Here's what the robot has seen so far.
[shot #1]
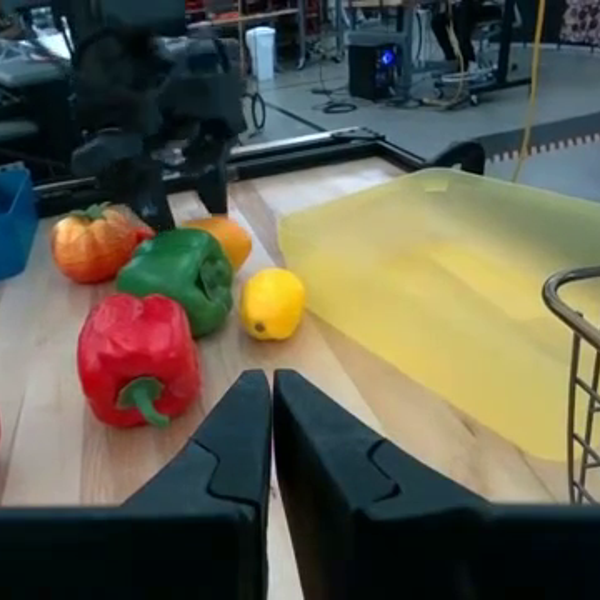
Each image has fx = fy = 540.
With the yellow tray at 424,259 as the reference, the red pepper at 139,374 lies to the left in the picture.
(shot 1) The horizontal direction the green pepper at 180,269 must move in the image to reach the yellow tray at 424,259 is right.
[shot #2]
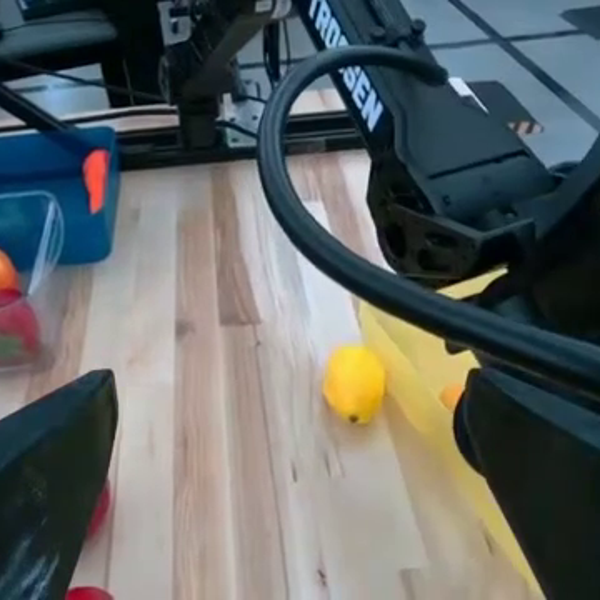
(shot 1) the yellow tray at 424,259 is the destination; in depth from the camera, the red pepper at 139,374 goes farther
